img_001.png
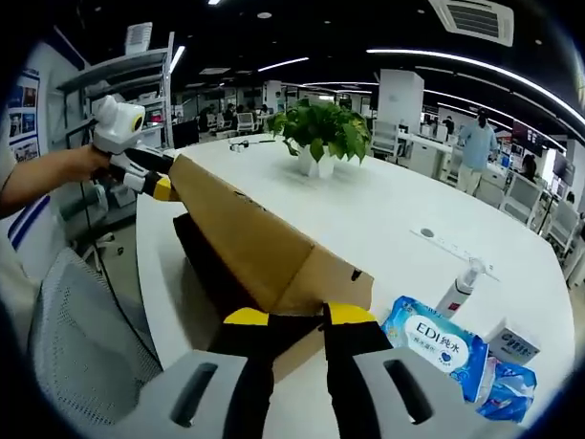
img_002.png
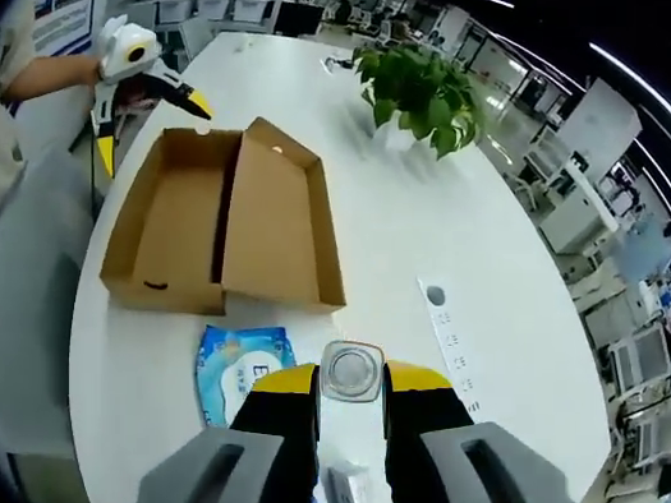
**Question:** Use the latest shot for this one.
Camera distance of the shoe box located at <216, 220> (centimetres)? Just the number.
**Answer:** 40.5

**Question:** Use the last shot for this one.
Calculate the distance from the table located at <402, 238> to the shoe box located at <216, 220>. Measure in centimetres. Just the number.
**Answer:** 33.7

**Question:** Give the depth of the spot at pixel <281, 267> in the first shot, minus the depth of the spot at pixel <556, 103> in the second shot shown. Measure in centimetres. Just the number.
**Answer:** -327.7

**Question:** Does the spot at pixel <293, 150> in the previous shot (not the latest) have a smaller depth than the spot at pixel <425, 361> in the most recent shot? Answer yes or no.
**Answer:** no

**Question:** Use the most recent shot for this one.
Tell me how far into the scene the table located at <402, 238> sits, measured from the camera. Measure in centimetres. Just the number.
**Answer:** 50.8

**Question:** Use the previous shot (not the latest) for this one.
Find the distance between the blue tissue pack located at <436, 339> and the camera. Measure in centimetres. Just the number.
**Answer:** 17.1

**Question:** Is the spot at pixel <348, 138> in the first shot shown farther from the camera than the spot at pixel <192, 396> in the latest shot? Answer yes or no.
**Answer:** yes

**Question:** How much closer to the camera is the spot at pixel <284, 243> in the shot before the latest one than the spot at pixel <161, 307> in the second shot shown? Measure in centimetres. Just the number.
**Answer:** 19.5

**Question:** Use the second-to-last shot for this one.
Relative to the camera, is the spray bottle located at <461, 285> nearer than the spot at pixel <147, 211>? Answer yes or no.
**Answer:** yes

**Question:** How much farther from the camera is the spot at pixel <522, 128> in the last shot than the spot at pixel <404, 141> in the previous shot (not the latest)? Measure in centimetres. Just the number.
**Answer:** 105.2

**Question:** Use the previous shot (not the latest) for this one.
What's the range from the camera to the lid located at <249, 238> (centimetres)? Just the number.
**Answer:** 10.1

